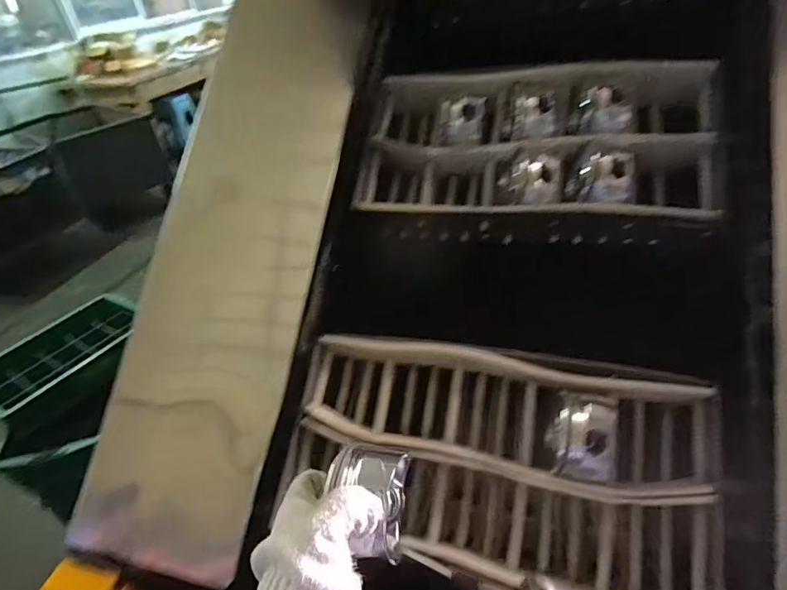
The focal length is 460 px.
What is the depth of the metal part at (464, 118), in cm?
58.9
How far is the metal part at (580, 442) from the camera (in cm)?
44.9
